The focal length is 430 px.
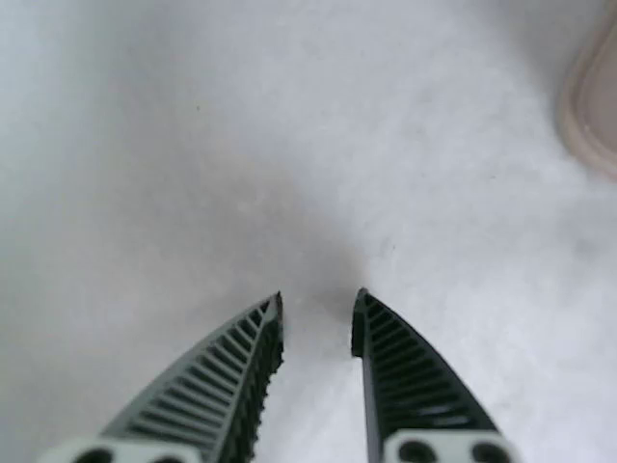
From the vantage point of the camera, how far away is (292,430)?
13.6 centimetres

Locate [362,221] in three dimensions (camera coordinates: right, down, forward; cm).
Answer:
(1.6, -0.3, 13.1)

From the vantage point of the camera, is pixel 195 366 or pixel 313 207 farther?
pixel 313 207

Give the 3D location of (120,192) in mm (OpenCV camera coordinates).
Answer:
(-59, -13, 137)

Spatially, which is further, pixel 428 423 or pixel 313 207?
pixel 313 207

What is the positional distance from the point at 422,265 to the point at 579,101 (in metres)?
0.062

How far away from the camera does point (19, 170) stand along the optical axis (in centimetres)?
14.0

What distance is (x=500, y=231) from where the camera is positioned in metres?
0.127

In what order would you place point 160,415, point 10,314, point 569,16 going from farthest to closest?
point 10,314, point 569,16, point 160,415

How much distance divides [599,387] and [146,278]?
0.457 ft

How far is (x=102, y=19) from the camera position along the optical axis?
13.5 centimetres

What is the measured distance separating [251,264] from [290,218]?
0.062 feet

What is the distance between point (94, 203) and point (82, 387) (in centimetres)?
6.0

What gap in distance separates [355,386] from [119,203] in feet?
0.305

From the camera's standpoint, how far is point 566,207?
0.408ft

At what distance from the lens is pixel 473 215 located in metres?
0.127

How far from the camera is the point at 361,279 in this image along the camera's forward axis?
13.1 cm

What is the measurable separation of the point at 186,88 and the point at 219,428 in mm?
99

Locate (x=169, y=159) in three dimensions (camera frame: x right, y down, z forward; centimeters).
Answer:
(-4.3, -2.3, 13.5)

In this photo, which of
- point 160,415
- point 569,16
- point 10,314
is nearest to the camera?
point 160,415

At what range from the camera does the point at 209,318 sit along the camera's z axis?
0.449 feet

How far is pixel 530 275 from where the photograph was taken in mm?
126

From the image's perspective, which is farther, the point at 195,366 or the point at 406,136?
the point at 406,136
